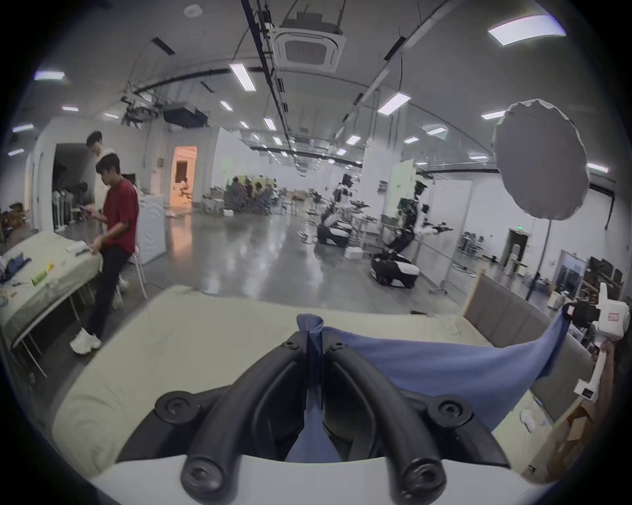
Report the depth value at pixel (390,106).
319.8 centimetres.
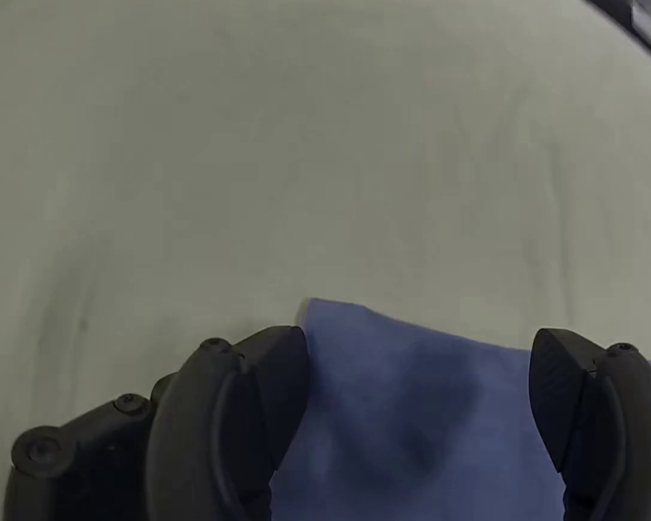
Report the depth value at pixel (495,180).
16.4 centimetres.
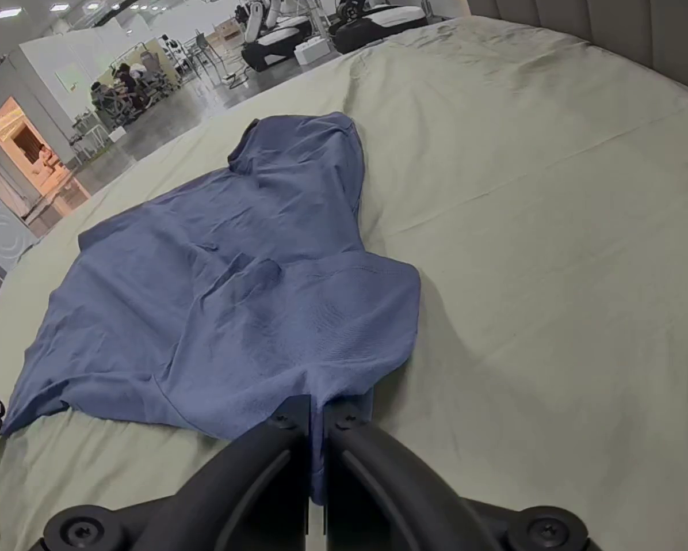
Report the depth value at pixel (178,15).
463.8 centimetres.
